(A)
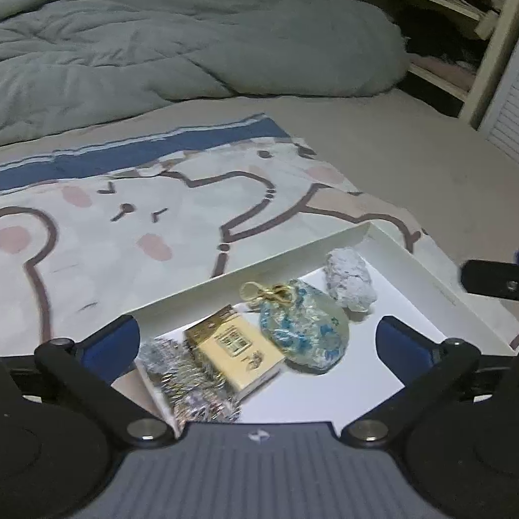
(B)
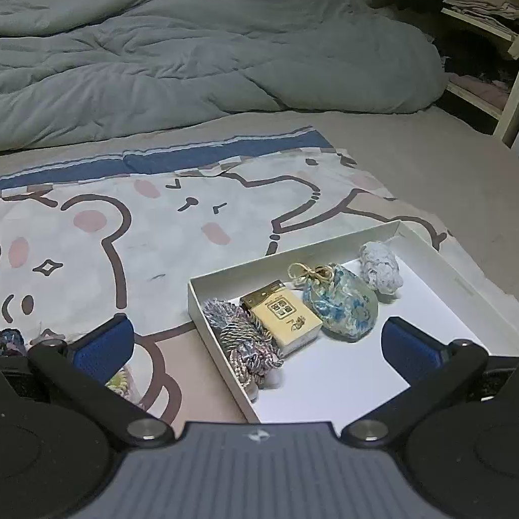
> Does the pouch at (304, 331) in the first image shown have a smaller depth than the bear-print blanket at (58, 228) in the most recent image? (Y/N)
Y.
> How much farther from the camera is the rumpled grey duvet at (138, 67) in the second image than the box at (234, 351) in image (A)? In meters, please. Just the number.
0.398
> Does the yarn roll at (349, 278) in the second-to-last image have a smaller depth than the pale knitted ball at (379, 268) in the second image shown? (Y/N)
Y.
